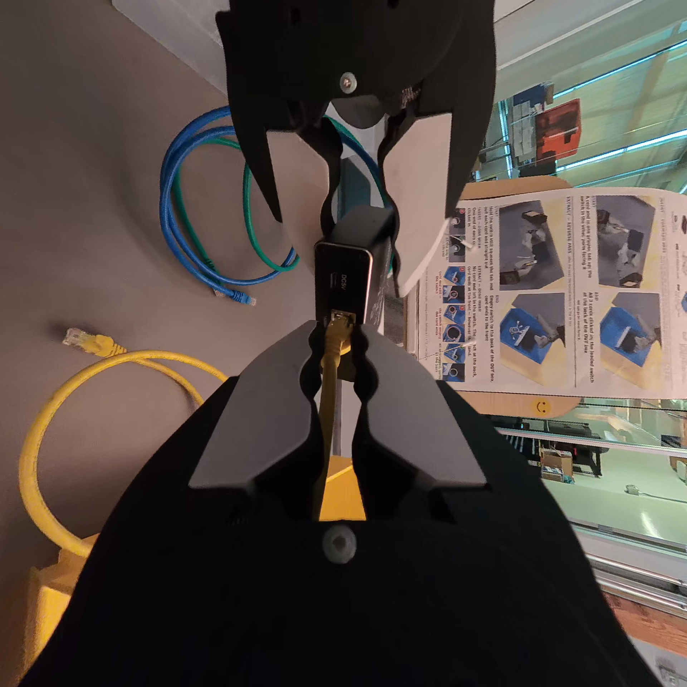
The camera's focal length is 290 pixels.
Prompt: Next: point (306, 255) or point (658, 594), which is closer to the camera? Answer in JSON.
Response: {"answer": "point (306, 255)"}

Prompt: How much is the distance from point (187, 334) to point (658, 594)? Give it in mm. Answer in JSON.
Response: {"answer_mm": 5186}

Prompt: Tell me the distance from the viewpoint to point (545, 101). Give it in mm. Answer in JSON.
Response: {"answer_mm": 2691}

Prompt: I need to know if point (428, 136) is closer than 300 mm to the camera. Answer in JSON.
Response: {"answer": true}

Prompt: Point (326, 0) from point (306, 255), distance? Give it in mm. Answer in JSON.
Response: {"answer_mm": 92}

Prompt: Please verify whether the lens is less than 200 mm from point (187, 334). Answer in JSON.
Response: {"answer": false}

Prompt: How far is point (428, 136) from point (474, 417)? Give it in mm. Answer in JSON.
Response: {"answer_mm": 105}

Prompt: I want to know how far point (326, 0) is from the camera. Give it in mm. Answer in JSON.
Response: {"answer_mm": 87}

